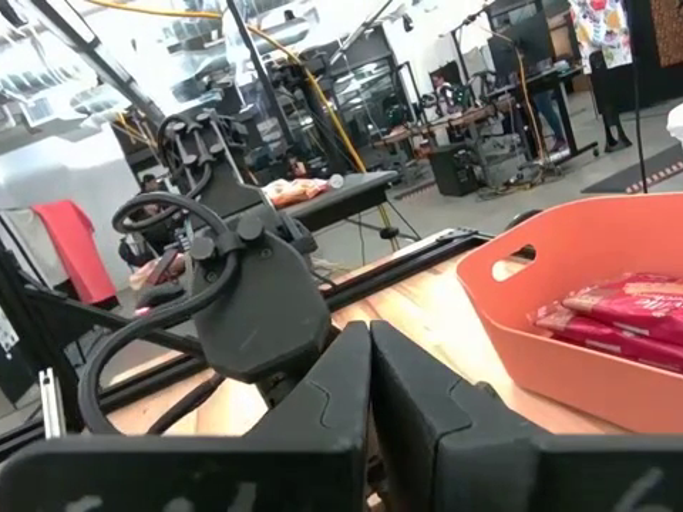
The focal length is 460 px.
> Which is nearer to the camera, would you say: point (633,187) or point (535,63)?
point (633,187)
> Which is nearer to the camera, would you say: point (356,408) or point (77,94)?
point (356,408)
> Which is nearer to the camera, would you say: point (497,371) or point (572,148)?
point (497,371)
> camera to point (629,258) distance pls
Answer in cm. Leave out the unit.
44
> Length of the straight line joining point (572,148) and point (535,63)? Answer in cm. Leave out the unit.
79
